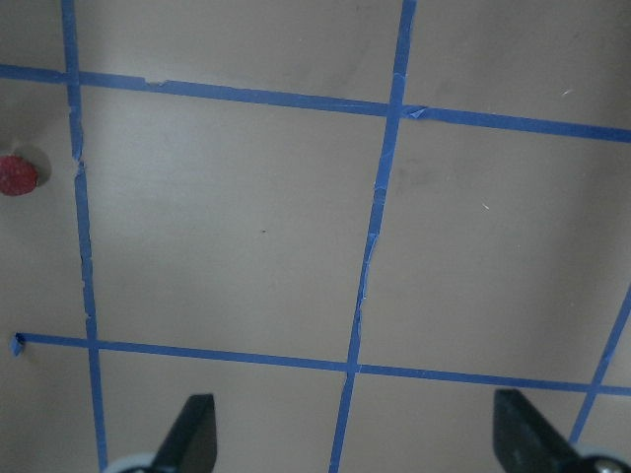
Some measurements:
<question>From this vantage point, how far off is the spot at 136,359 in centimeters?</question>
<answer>43.2</answer>
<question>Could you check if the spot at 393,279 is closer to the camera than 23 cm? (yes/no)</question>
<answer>No.</answer>
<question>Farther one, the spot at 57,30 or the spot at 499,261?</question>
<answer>spot at 499,261</answer>
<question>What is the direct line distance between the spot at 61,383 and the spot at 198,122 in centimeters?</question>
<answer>29.3</answer>
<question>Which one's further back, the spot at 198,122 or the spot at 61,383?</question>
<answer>spot at 61,383</answer>
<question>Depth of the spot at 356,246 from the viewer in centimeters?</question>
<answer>38.9</answer>
